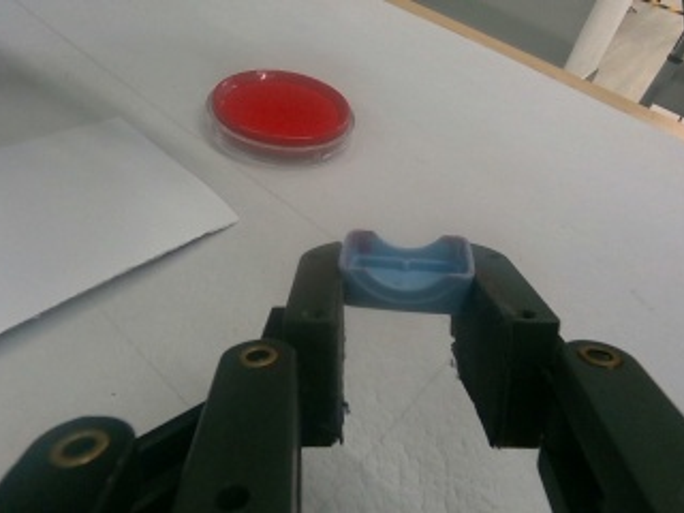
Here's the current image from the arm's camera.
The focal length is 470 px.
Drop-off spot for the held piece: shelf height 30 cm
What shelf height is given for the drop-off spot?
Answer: The shelf height given is 30 cm.
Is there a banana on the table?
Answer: No, there isn't one.
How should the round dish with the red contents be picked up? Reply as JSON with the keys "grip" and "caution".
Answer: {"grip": "hold it gently by its sides", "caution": "keep it level and avoid squeezing hard"}
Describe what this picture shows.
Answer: A dark two-fingered gripper holds a small translucent blue plastic piece above a white surface, with a round clear dish of something red and a white sheet nearby.
Distance of the point at (405, 270) from the lens?
Answer: approximately 8.1 centimetres
